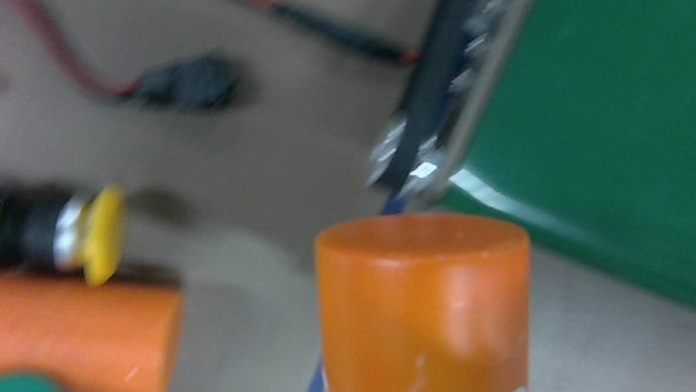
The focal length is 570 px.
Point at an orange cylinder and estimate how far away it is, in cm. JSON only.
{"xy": [423, 292], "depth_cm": 10.6}
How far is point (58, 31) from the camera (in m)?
0.25
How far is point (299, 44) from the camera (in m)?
0.26
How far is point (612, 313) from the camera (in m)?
0.31
